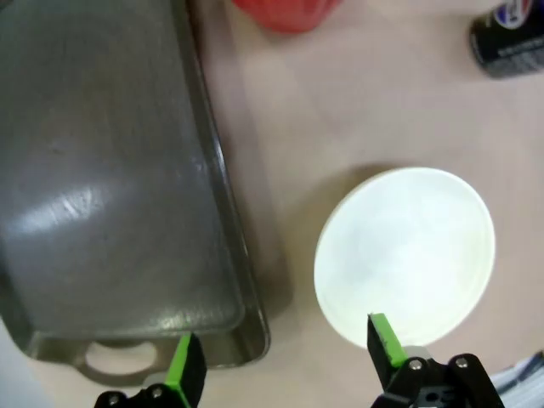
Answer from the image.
lens-to-cream bowl near (406,256) distance	16.3 centimeters
Euclidean distance the point at (484,151) to the point at (331,32)	13.7 centimeters
the cream bowl near (406,256) ↔ the point at (194,300) distance	15.3 centimeters
measured depth of the point at (268,265)	21.5 centimeters
the point at (435,35) z-depth	17.0 centimeters
relative depth the point at (339,379) wrt the point at (363,126)	4.6 centimeters
